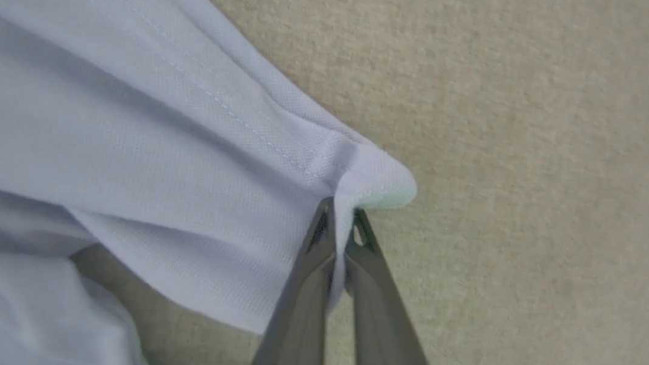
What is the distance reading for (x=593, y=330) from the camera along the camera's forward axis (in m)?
0.156

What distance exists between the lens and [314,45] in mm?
110

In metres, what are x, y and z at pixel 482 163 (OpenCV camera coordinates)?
(0.068, -0.008, 0.126)

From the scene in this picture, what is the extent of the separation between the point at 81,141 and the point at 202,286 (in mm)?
59

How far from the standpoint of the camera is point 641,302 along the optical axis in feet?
0.533

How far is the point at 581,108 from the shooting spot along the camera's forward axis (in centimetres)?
13.2

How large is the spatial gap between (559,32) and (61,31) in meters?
0.190

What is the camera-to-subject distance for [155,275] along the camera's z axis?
0.330 feet

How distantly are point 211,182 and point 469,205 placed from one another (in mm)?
104

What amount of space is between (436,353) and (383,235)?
0.063 m

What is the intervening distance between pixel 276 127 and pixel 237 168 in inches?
0.75

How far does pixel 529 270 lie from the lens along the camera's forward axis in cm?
13.9

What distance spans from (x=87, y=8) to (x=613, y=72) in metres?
0.218

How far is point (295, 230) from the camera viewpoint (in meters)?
0.104

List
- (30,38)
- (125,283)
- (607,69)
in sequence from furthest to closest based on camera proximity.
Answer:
(607,69), (125,283), (30,38)

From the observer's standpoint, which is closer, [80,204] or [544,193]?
[80,204]

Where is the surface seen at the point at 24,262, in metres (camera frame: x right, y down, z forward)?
(-0.093, 0.025, 0.094)

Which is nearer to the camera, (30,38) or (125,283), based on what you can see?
(30,38)

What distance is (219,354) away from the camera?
12.2 cm

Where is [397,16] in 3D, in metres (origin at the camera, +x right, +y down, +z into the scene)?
(0.028, -0.065, 0.113)

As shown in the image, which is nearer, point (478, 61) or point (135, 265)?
point (135, 265)

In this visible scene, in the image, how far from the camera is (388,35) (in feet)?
0.371

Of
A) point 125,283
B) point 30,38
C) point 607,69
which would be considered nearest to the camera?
point 30,38
